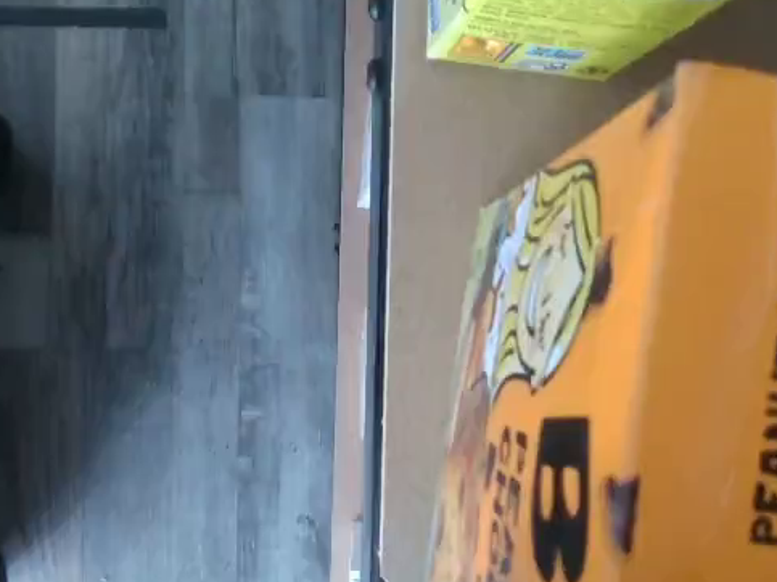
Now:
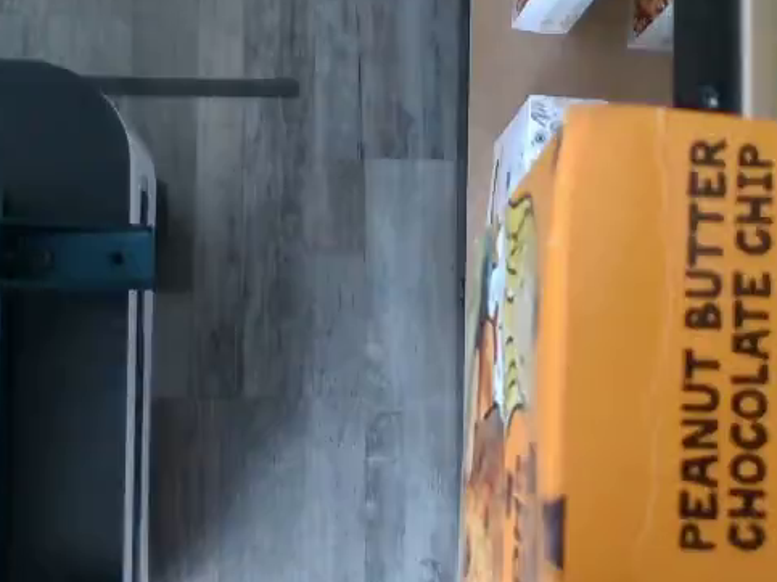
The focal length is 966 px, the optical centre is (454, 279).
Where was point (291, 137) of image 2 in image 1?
[159, 71]
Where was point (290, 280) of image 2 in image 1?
[158, 225]
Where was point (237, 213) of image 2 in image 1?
[99, 152]
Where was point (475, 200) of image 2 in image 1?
[351, 140]
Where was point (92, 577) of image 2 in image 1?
out of view
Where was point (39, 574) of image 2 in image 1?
out of view
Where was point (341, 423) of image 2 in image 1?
[213, 376]
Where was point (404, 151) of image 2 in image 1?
[283, 88]
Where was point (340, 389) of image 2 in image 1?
[212, 340]
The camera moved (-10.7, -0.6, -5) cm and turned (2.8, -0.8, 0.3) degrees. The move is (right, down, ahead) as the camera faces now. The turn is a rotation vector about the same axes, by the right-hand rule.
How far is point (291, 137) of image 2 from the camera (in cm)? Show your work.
Same point in image 1: (159, 71)
Lens distortion: small
With the camera's turn undone = (159, 71) rotated by (-2.8, 0.8, -0.3) degrees = (175, 122)
Parallax in x = 175 - 291 = -116 px
Pixels from centre = 175 - 454 = -279 px
Depth = (focal length × move right - pixels from centre × move ahead) / parallax = (966 × (-10.7) - (-279) × (-5)) / (-116) = (-10336.2 - 1395) / (-116) = -11731.2 / (-116) = 101.1 cm
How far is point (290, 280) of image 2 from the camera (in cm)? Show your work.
Same point in image 1: (158, 225)
Lens distortion: small
With the camera's turn undone = (158, 225) rotated by (-2.8, 0.8, -0.3) degrees = (173, 274)
Parallax in x = 173 - 290 = -117 px
Pixels from centre = 173 - 454 = -281 px
Depth = (focal length × move right - pixels from centre × move ahead) / parallax = (966 × (-10.7) - (-281) × (-5)) / (-117) = (-10336.2 - 1405) / (-117) = -11741.2 / (-117) = 100.4 cm
